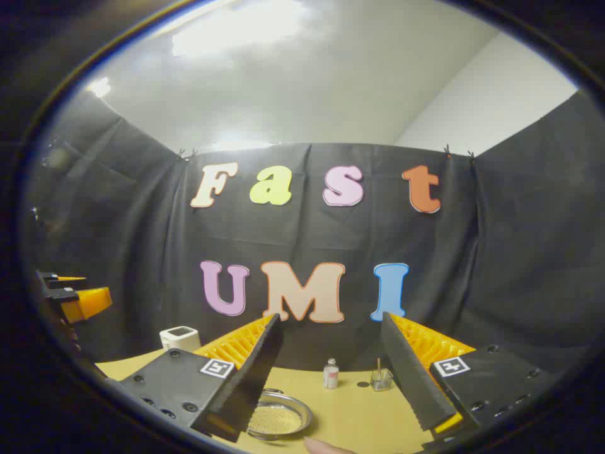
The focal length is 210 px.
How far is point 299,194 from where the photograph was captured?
0.982 m

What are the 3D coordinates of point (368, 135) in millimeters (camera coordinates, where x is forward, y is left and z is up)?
(2437, -868, 1467)

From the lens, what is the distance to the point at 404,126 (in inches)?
84.27

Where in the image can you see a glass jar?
(380, 376)

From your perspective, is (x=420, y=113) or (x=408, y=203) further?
(x=420, y=113)

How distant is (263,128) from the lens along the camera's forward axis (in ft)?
7.555

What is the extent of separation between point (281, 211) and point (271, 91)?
5.542 feet

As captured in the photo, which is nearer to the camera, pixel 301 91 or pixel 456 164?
pixel 456 164

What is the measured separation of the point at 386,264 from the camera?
2.775ft

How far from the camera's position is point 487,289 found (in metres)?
0.585

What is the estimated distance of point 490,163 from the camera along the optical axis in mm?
724

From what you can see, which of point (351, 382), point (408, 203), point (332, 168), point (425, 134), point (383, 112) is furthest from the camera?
point (383, 112)

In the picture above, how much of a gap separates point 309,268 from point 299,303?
0.617 feet

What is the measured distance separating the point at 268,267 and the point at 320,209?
39.4cm

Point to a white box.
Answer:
[179,338]

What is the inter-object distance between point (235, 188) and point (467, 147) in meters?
1.604

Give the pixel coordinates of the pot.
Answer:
(278, 416)

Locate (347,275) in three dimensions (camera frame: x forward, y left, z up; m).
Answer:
(0.862, -0.198, -0.246)

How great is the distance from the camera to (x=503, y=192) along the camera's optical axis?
2.027ft

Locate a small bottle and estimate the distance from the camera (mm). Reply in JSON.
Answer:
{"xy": [331, 374], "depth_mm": 607}

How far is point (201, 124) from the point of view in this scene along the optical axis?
2.042 m
